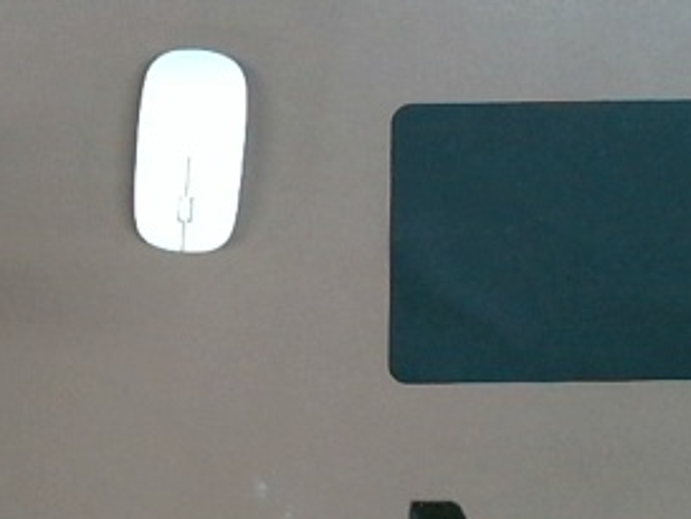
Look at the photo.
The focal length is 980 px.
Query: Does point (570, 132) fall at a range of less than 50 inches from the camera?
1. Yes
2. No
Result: 1.
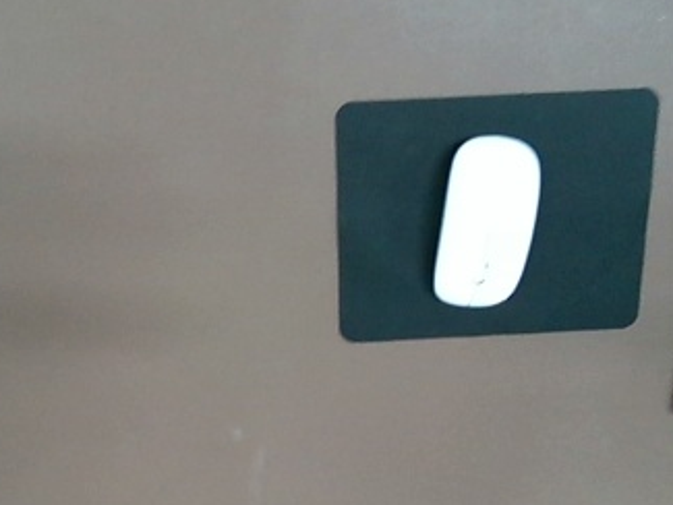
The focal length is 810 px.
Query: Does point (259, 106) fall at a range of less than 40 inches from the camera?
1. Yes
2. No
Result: 1.
